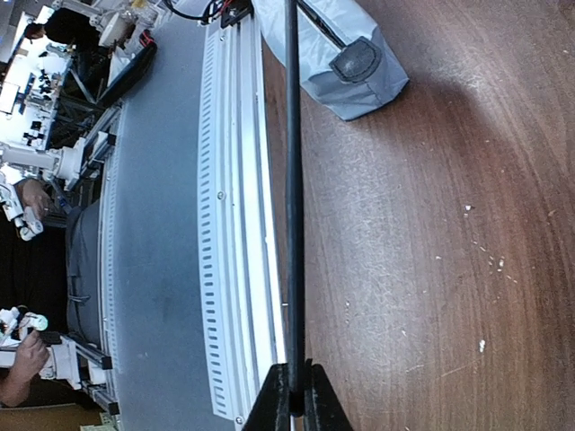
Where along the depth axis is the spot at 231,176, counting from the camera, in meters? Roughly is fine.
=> That's 0.37 m.
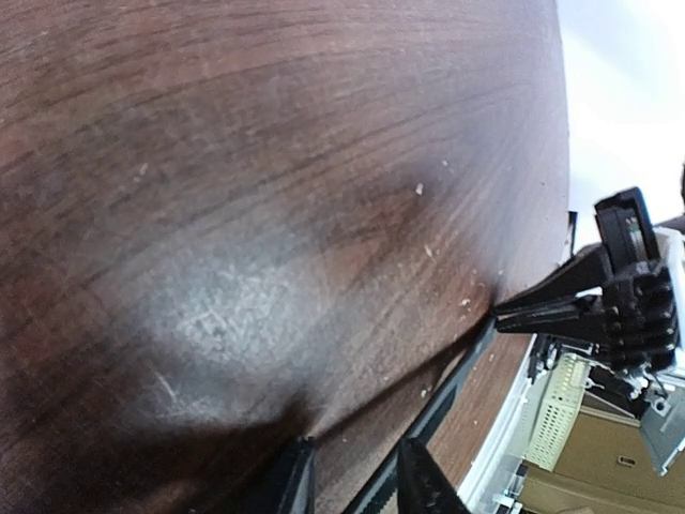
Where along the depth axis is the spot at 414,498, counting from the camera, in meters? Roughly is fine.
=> That's 0.07 m.
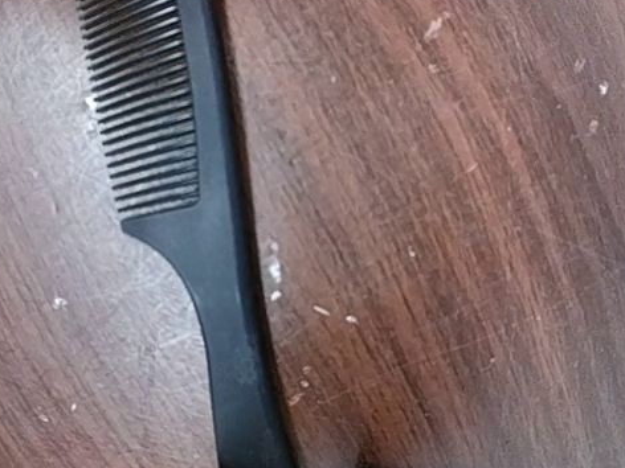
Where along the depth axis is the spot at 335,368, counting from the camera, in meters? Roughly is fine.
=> That's 0.09 m.
